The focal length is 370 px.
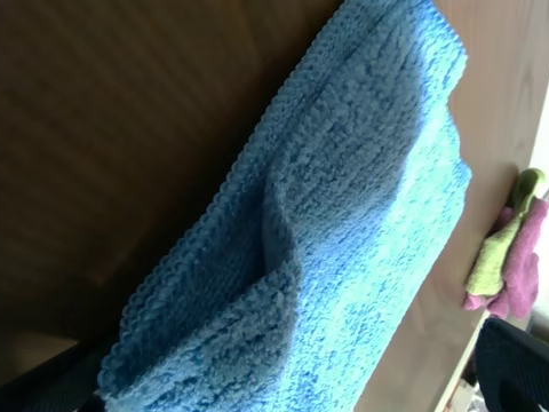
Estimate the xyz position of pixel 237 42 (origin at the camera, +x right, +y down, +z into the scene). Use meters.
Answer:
(-0.009, -0.040, 0.091)

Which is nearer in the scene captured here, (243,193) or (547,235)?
(243,193)

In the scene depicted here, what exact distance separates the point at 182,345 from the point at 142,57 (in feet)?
0.20

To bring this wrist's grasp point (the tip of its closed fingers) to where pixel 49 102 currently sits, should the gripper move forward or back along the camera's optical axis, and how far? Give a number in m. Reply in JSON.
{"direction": "back", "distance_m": 0.027}

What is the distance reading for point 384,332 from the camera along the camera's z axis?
0.17 meters

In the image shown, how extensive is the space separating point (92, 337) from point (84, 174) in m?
0.04

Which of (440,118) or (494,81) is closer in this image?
(440,118)

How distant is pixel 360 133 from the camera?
0.367 ft

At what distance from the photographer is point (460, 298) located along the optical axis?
556 mm

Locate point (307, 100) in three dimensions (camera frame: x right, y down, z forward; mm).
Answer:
(9, -30, 106)

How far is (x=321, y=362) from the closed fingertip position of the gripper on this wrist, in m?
0.06

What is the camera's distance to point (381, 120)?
113 mm

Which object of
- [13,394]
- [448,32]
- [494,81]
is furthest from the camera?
[494,81]

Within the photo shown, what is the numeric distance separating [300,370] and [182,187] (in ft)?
0.27

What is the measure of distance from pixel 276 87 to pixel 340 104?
0.063 feet

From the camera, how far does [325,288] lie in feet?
0.41

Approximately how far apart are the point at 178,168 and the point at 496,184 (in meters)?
0.44

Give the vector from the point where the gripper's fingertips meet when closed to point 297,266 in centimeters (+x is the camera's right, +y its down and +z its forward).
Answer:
(0.1, -1.8, 0.2)

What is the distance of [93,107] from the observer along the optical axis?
7.4cm

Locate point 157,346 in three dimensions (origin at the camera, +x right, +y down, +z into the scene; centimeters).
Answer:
(-2.8, 3.3, 9.0)

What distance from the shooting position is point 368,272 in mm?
146

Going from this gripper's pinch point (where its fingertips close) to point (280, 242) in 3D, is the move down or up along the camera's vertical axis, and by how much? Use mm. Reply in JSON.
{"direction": "up", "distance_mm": 24}

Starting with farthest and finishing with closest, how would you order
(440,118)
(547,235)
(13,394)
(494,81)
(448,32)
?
(547,235)
(494,81)
(440,118)
(448,32)
(13,394)

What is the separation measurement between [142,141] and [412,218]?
0.12 metres

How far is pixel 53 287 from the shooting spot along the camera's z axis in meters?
0.08

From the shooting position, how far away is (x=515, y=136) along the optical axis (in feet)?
1.33

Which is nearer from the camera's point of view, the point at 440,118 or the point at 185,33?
the point at 185,33
